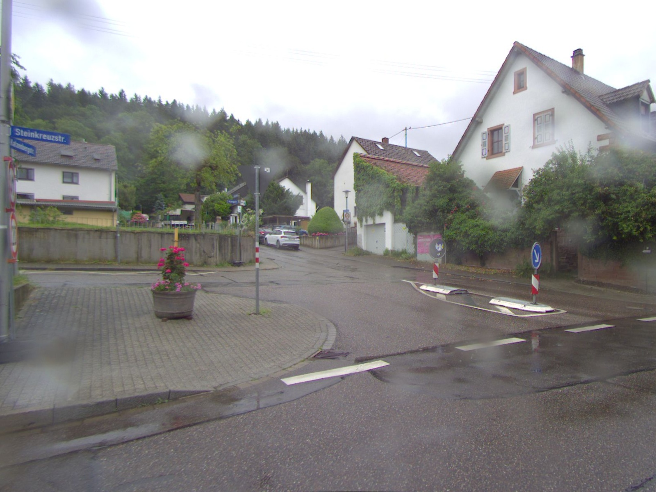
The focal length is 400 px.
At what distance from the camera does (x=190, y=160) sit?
2304cm

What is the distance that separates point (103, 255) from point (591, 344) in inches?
756

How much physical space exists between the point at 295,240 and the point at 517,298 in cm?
2374

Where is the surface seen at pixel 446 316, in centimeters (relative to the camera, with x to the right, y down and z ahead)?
(387, 221, 1288)

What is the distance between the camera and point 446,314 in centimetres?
1277

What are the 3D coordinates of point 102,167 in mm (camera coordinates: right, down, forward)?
(-28325, -9516, 53104)

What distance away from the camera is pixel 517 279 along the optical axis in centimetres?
1020

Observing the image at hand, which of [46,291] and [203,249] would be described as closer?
[46,291]

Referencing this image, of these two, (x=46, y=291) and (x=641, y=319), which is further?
(x=641, y=319)

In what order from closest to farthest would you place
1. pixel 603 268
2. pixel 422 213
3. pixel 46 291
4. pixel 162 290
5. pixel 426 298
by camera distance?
pixel 162 290 → pixel 46 291 → pixel 426 298 → pixel 603 268 → pixel 422 213

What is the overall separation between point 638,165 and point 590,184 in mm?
1605

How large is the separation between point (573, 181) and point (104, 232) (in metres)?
17.6

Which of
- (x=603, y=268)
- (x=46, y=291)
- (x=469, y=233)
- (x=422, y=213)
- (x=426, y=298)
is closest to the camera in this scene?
(x=46, y=291)

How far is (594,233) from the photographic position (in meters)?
14.2

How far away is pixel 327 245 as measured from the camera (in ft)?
109

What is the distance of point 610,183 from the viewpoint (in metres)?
13.7

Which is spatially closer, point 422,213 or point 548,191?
point 548,191

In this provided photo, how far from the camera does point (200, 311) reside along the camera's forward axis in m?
8.07

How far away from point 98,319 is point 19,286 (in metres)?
1.64

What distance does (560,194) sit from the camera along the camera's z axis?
14671 mm

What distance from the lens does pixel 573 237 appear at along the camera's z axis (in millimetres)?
17667

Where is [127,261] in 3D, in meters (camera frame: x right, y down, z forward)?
(-7.48, 0.56, 15.71)

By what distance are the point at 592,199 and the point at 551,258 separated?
393 centimetres
